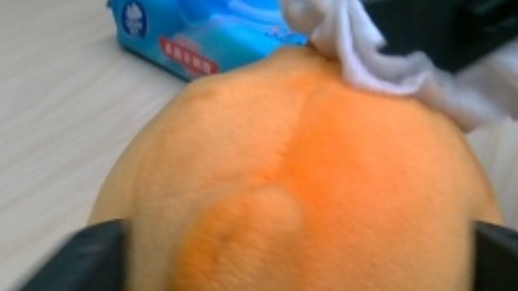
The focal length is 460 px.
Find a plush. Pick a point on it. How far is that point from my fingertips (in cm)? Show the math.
Where the fingertips would meet: at (294, 243), depth ≈ 11.2 cm
Plush: at (298, 190), depth ≈ 8.4 cm
Forward = object depth - fingertip depth = 8.4 - 11.2 = -2.8 cm
Right of the fingertips ≈ -0.2 cm
Down from the fingertips ≈ -1.1 cm
Distance = sqrt(forward^2 + right^2 + down^2) = sqrt((-2.8)^2 + (-0.2)^2 + (-1.1)^2) = 3.0 cm
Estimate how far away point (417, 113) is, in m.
0.098
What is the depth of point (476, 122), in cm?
11.2
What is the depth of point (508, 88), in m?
0.110
